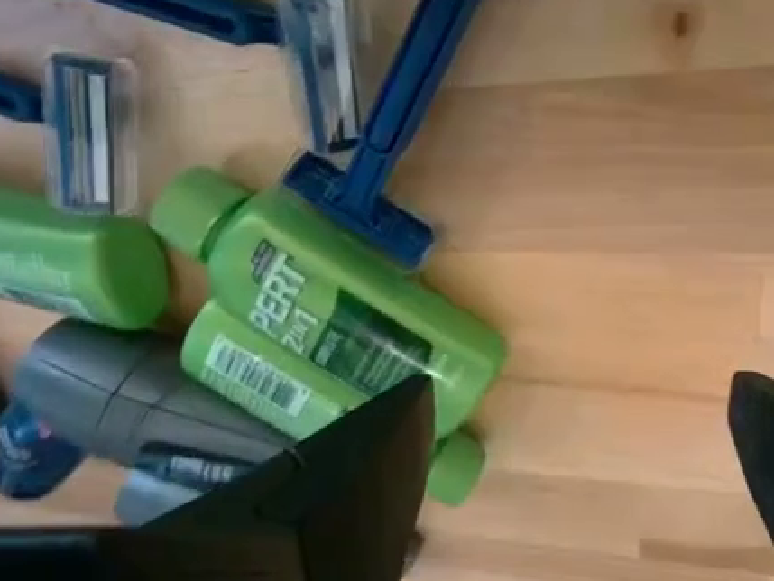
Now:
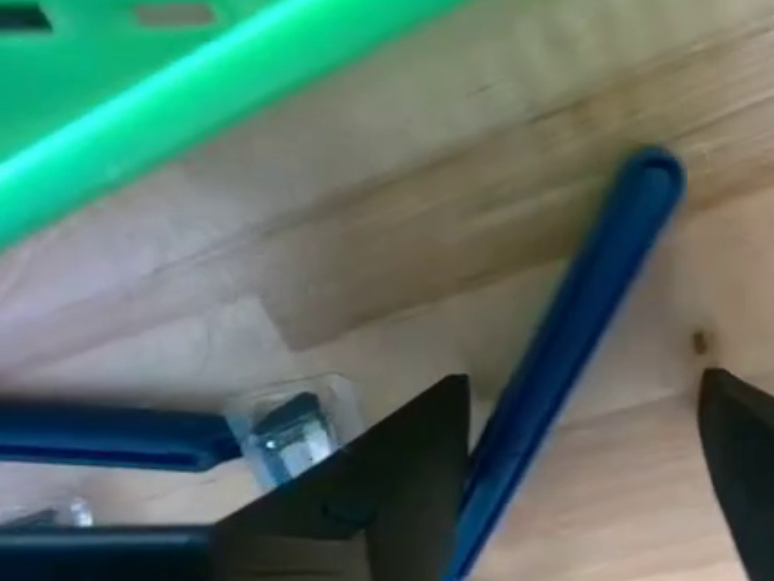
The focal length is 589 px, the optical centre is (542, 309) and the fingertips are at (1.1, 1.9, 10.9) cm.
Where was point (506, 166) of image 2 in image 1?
out of view
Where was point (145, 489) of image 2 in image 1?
[187, 63]
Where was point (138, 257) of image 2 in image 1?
out of view
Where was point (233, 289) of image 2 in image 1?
out of view
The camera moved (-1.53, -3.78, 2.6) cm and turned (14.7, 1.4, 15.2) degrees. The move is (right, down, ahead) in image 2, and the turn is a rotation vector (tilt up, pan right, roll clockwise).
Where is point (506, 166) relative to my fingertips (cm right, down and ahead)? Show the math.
Same point in image 1: out of view, so can't triangulate
Depth: about 9.7 cm
Right of the camera = (x - centre x) * depth / focal length = (506 - 542) * 9.7 / 589 = -0.6 cm
Down from the camera = (y - centre y) * depth / focal length = (166 - 309) * 9.7 / 589 = -2.4 cm
Offset = (right, down, depth) - fingertips = (-0.6, -2.4, 9.7) - (1.1, 1.9, 10.9) = (-1.7, -4.3, -1.2) cm
Would the fingertips close on that exact spot? no
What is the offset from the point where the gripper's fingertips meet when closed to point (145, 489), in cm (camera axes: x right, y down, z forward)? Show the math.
Same point in image 1: (187, 63)
Lens distortion: small
Corrected for the turn = (187, 63) rotated by (-14.7, -1.4, -15.2) degrees = (155, 320)
Parallax in y = 320 - 489 = -169 px
Pixels from centre = 320 - 309 = 11 px
Depth = (focal length * move down - pixels from centre * move ahead) / parallax = (589 * (-3.78) - 11 * 2.6) / (-169) = (-2226.42 - 28.6) / (-169) = -2255.02 / (-169) = 13.3 cm
Right of the camera: about -9.1 cm
Down from the camera: about 4.2 cm
Offset = (right, down, depth) - fingertips = (-9.1, 4.2, 13.3) - (1.1, 1.9, 10.9) = (-10.2, 2.3, 2.4) cm
Would the fingertips close on that exact spot? no
